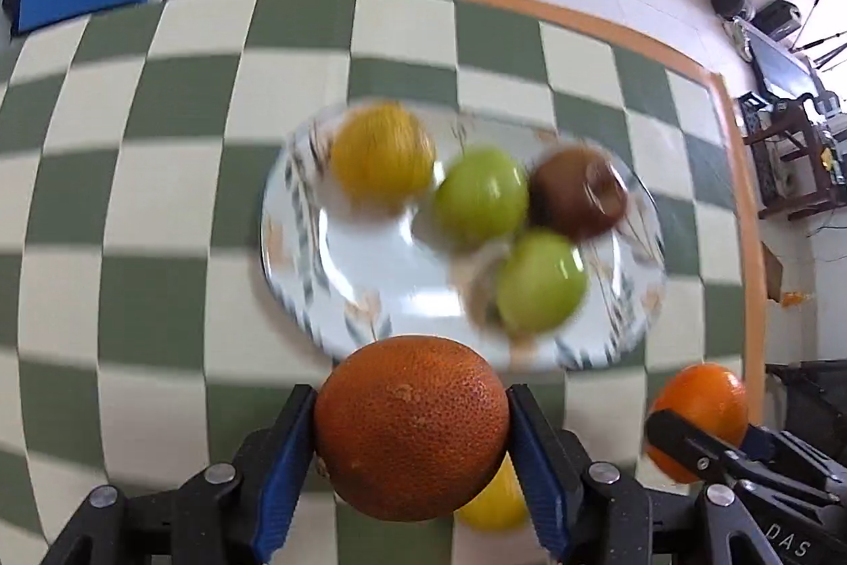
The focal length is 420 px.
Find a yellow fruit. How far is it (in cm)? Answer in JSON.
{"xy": [381, 153], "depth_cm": 20.3}
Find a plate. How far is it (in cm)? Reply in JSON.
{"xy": [364, 271], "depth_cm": 25.0}
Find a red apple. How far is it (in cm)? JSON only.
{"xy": [578, 193], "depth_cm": 22.4}
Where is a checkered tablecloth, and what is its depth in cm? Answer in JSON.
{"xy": [66, 231], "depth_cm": 21.7}
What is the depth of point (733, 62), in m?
1.532
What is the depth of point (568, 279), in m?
0.222
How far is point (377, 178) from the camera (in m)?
0.209
